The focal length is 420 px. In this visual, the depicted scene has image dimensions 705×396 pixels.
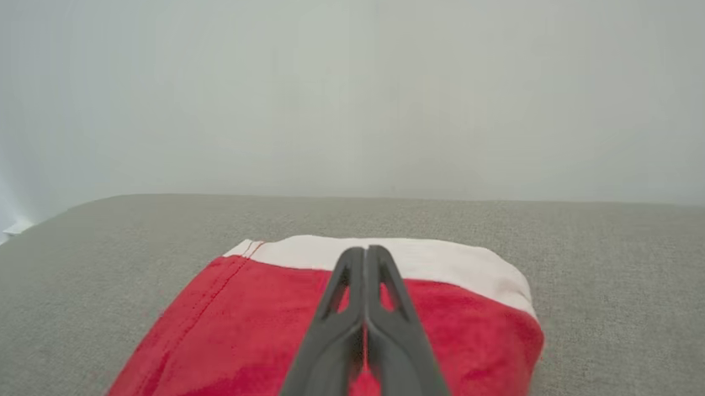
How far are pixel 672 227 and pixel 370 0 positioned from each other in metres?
0.407

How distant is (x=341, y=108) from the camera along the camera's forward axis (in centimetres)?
58.9

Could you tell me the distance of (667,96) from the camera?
0.423 meters

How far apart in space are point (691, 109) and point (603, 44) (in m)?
0.115

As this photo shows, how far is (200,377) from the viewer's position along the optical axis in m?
0.167

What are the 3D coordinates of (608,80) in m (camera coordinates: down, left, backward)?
(-0.127, -0.275, -0.442)

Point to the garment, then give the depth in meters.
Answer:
(202,385), 0.163 meters

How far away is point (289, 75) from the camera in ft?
1.974

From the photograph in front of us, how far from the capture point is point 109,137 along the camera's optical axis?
31.80 inches

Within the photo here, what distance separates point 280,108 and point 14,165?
29.59 inches

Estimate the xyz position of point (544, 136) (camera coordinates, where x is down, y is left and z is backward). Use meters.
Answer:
(-0.073, -0.229, -0.490)

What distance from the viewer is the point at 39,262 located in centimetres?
44.2

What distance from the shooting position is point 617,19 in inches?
16.52

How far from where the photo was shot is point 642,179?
0.461 metres

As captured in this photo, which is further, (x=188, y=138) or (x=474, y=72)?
(x=188, y=138)

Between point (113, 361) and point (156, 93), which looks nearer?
point (113, 361)

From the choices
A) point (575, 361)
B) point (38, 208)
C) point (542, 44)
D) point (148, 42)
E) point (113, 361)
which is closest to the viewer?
point (575, 361)

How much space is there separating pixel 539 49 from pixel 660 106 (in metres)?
0.143
